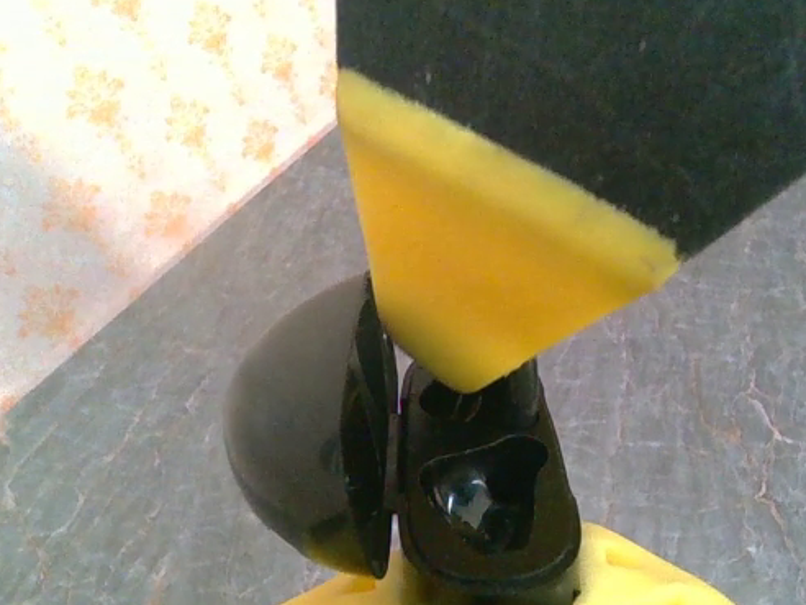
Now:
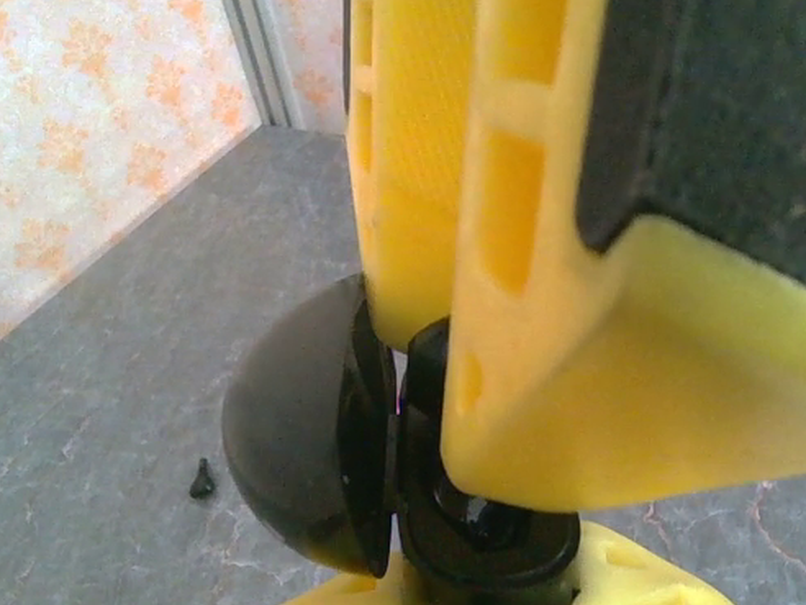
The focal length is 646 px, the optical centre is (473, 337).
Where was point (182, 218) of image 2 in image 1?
[293, 190]
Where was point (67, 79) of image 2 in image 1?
[192, 57]
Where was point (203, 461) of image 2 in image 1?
hidden
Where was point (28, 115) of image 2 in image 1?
[158, 92]
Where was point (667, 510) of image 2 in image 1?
[781, 490]
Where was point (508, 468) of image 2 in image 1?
moved
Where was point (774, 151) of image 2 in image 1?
moved
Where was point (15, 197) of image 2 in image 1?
[146, 169]
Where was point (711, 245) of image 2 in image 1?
moved
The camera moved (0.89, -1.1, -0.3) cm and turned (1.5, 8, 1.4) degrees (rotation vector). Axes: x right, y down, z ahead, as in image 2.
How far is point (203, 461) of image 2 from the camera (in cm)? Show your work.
Match in image 1: hidden, so can't triangulate
Depth by eye ≈ 44.9 cm
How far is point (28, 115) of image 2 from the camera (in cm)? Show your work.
Match in image 1: (158, 92)
Lens distortion: small
With the camera's turn undone = (158, 92) rotated by (-1.5, -8, -1.4) degrees = (35, 101)
Disparity in y = 101 - 115 = -14 px
Pixels from centre = 101 - 337 = -236 px
Depth = (focal length · move down - pixels from centre · move ahead) / disparity = (646 · (-1.1) - (-236) · (-0.3)) / (-14) = (-710.6 - 70.8) / (-14) = -781.4 / (-14) = 55.8 cm
